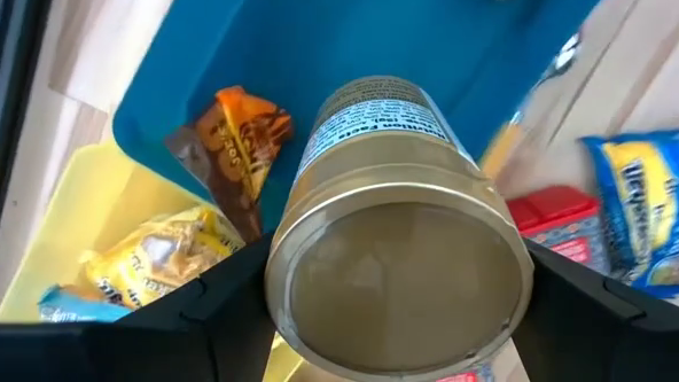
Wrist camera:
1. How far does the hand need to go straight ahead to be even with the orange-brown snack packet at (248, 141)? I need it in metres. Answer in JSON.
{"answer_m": 0.107}
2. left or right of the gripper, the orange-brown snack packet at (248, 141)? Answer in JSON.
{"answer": "left"}
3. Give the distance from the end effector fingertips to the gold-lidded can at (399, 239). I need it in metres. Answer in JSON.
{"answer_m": 0.036}
